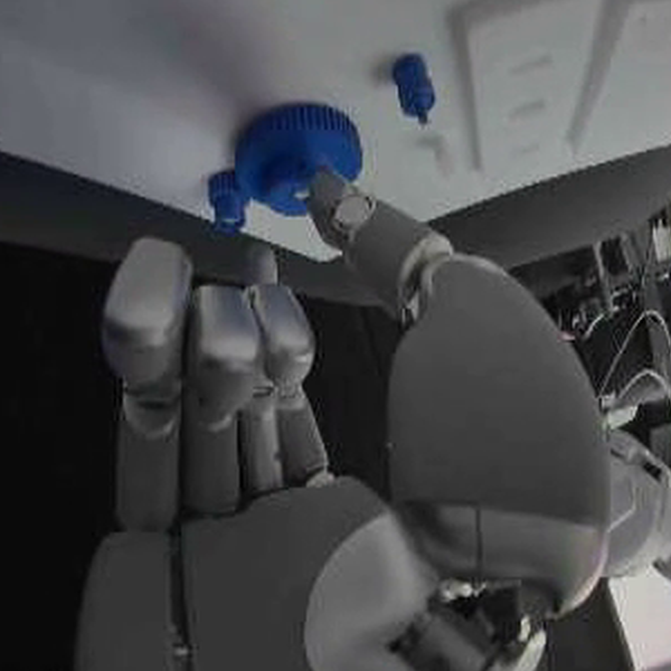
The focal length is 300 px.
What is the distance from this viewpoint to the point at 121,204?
14.8 cm

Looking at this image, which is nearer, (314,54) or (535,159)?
(314,54)

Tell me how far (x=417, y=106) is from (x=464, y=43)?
0.085 ft

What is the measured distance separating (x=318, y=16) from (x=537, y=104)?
0.109m

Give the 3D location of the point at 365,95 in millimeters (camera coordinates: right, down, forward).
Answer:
(13, -79, 108)

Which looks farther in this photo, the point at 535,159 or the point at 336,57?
the point at 535,159

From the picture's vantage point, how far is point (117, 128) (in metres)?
0.091

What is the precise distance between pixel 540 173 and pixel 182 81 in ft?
0.758

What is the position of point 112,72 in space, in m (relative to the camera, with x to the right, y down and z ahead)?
(-0.075, -0.069, 0.069)

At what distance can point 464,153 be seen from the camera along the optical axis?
0.511 ft

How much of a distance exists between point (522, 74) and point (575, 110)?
0.181 feet

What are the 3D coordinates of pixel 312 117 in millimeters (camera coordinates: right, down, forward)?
(-9, -69, 108)

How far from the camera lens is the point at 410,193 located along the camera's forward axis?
0.197 m

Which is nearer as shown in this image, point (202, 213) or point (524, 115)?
point (524, 115)

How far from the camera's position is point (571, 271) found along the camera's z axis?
1.096 m

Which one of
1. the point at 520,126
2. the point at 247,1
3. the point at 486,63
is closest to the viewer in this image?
the point at 247,1

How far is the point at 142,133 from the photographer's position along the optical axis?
0.323 feet

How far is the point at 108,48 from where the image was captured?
6.0cm

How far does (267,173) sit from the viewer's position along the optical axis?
124 mm

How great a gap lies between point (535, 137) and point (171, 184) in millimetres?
205

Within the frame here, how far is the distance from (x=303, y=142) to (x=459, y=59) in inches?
2.70

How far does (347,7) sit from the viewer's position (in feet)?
0.232

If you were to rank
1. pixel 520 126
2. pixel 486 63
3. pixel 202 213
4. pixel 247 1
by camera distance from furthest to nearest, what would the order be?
pixel 202 213, pixel 520 126, pixel 486 63, pixel 247 1
